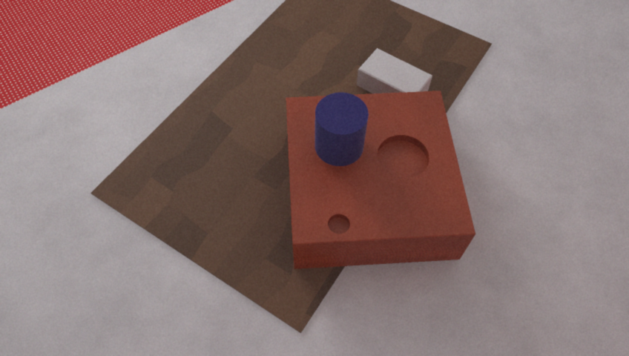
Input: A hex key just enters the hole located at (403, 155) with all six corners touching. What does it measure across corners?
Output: ~1.7in
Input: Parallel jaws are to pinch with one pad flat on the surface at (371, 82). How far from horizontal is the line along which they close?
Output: ~0°
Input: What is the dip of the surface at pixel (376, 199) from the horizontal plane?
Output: ~0°
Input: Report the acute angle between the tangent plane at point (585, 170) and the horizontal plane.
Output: ~0°
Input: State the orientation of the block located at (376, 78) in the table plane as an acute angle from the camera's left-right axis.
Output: ~35°
